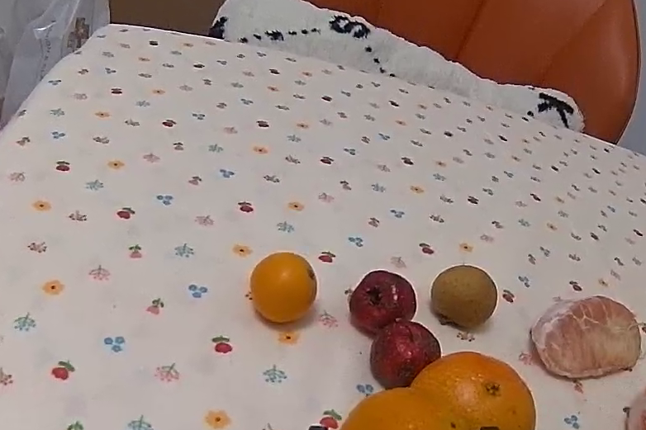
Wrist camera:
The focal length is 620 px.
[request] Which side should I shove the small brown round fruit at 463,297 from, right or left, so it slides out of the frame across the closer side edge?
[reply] Left.
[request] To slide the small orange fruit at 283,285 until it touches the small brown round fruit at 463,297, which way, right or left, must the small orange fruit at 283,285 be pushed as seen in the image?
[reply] Right.
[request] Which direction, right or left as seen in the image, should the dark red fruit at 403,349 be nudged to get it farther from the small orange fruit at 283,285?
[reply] Right.
